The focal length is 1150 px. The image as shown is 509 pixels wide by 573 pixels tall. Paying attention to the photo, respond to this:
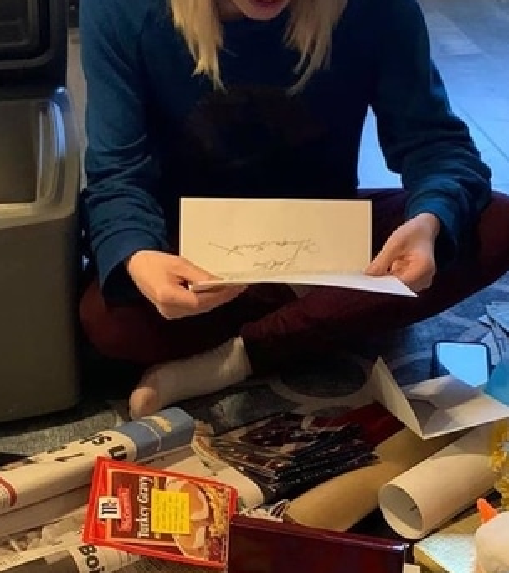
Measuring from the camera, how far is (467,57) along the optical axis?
2.47 m

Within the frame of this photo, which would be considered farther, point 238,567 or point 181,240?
point 181,240

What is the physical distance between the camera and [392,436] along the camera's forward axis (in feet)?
4.00

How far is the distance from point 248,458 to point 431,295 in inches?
12.7

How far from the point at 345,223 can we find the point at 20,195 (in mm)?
467

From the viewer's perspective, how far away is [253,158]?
1.33m

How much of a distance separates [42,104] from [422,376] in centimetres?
56

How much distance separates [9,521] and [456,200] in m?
0.59

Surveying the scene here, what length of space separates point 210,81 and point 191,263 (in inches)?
9.2

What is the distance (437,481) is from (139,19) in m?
0.57

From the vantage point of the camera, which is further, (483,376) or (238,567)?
(483,376)

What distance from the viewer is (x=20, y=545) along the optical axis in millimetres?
1046

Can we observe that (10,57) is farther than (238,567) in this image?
Yes

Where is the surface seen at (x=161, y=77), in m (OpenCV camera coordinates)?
(-0.10, -0.23, 1.27)

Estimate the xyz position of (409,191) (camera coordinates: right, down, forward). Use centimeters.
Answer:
(18, -11, 136)

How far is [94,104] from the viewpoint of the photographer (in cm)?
128

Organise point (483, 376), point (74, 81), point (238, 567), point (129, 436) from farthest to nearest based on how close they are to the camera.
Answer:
1. point (74, 81)
2. point (483, 376)
3. point (129, 436)
4. point (238, 567)

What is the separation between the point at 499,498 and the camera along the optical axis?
1.17 meters

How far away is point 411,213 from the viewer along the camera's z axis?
1.29 meters

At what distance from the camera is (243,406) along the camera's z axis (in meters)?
1.35

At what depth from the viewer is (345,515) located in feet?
3.71

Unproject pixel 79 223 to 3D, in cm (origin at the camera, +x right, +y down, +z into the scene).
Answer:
(-19, -7, 124)

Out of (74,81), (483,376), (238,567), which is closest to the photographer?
(238,567)
